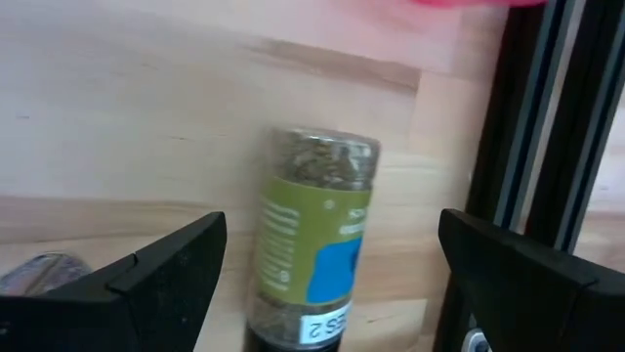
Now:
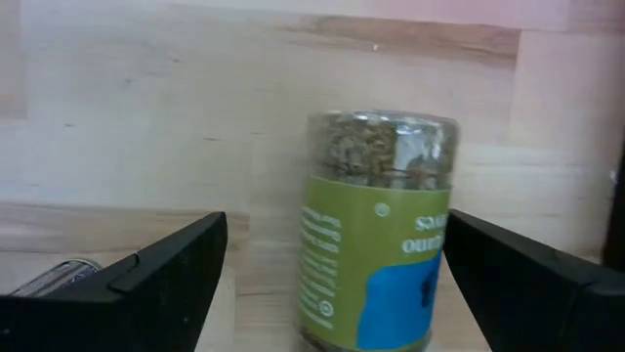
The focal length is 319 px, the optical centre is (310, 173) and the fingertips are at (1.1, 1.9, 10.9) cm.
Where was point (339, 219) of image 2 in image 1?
[298, 211]
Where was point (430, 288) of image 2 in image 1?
[355, 258]
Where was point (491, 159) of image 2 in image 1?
[395, 164]
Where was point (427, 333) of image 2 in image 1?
[352, 289]
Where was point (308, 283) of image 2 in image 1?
[269, 258]
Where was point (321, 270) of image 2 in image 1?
[281, 248]
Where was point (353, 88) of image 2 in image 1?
[300, 104]
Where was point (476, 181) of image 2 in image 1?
[381, 179]
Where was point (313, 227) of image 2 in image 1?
[275, 216]
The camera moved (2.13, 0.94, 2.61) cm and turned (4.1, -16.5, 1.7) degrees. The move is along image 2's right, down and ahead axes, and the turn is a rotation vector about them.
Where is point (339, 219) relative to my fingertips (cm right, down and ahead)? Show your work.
Match in image 1: (298, 211)
Lens distortion: small
Corrected for the turn = (298, 211) rotated by (-4.1, 16.5, -1.7) degrees = (394, 235)
Shift in x = 394 − 339 = 55 px
Pixels from centre = 394 − 310 = 84 px
Depth = (focal length × move right − pixels from centre × move ahead) / shift = (319 × 2.13 − 84 × 2.61) / 55 = (679.47 − 219.24) / 55 = 460.23 / 55 = 8.4 cm
Right of the camera = (x − centre x) × depth / focal length = (339 − 310) × 8.4 / 319 = 0.8 cm
Down from the camera = (y − centre y) × depth / focal length = (219 − 173) × 8.4 / 319 = 1.2 cm
From the fingertips = (right, down, depth) − fingertips = (0.8, 1.2, 8.4) − (1.1, 1.9, 10.9) = (-0.3, -0.7, -2.5) cm
Between the fingers? maybe
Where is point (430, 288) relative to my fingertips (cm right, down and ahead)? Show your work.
Match in image 1: (355, 258)
Lens distortion: small
Corrected for the turn = (355, 258) rotated by (-4.1, 16.5, -1.7) degrees = (461, 289)
Shift in x = 461 − 430 = 31 px
Pixels from centre = 461 − 310 = 151 px
Depth = (focal length × move right − pixels from centre × move ahead) / shift = (319 × 2.13 − 151 × 2.61) / 31 = (679.47 − 394.11) / 31 = 285.36 / 31 = 9.2 cm
Right of the camera = (x − centre x) × depth / focal length = (430 − 310) × 9.2 / 319 = 3.5 cm
Down from the camera = (y − centre y) × depth / focal length = (288 − 173) × 9.2 / 319 = 3.3 cm
From the fingertips = (right, down, depth) − fingertips = (3.5, 3.3, 9.2) − (1.1, 1.9, 10.9) = (2.4, 1.4, -1.7) cm
Between the fingers? maybe
